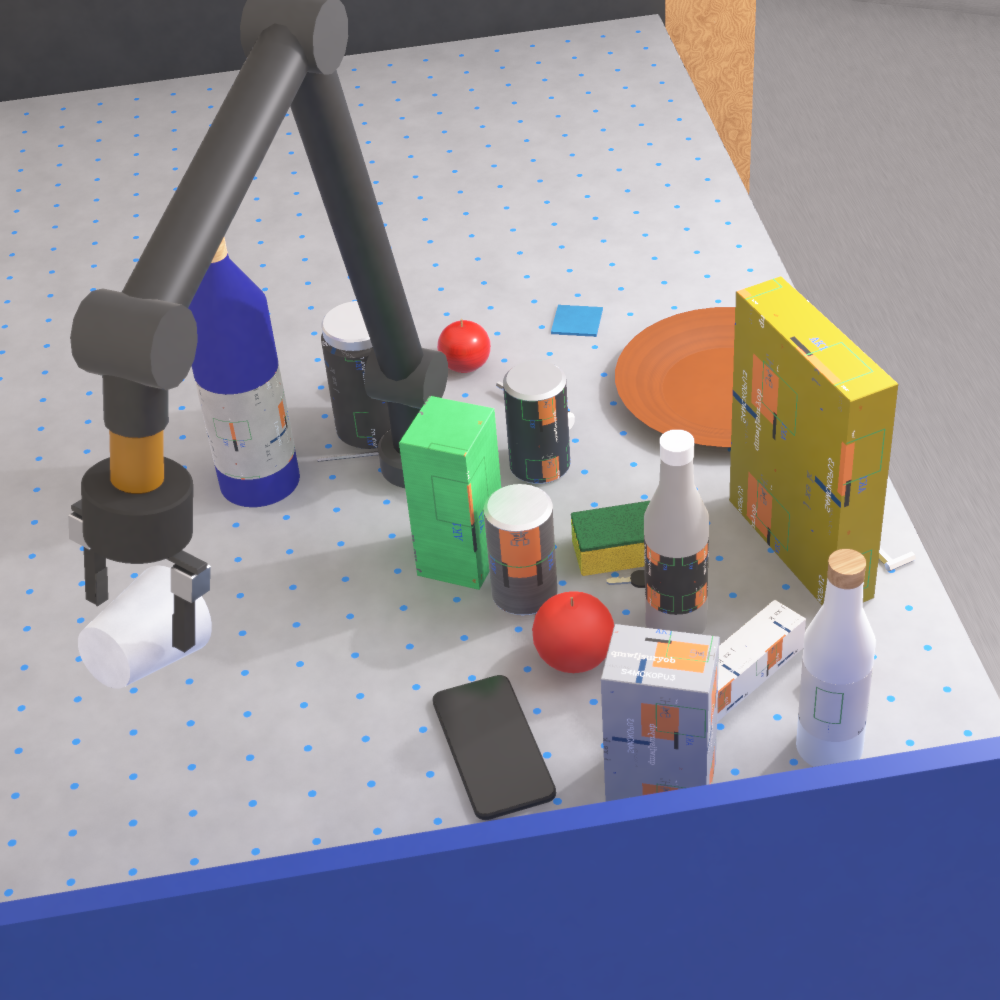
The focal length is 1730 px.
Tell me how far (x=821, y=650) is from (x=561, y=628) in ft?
0.857

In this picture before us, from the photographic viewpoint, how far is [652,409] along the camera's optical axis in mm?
1912

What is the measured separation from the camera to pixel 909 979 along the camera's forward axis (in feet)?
4.763

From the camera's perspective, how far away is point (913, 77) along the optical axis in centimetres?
385.7

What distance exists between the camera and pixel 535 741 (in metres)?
1.577

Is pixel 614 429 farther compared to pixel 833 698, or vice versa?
pixel 614 429

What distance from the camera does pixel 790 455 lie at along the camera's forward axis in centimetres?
164.2

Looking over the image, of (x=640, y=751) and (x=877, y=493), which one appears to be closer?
(x=640, y=751)

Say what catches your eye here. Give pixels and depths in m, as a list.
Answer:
- bottle [836, 668]: 1.450 m

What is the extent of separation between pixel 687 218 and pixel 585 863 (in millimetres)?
1144

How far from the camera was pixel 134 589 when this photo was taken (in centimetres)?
140.2

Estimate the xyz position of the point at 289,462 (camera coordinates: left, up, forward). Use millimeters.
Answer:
(225, 40, 1845)

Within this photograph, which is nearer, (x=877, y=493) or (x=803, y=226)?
(x=877, y=493)

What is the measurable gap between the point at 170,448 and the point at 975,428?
156.4 centimetres

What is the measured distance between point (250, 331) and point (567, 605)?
1.379 feet

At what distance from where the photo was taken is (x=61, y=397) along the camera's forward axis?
202.0cm

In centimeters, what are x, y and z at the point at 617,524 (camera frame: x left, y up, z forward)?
(-11.8, -2.5, 173.7)

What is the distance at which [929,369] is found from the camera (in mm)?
3083
